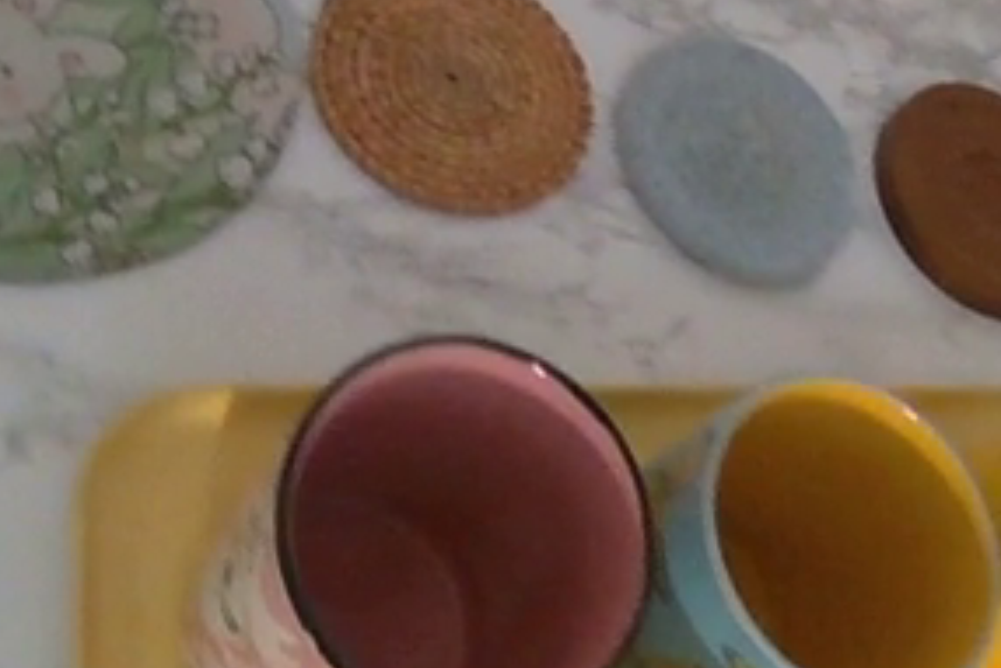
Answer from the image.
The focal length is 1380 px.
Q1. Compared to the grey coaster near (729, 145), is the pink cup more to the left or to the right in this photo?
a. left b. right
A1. a.

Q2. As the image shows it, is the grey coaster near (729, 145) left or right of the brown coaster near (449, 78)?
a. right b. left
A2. a.

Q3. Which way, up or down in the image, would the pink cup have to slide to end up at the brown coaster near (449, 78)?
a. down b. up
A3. b.

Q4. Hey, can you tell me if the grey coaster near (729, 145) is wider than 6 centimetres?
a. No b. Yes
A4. b.

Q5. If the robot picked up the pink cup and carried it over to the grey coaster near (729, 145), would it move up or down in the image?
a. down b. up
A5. b.

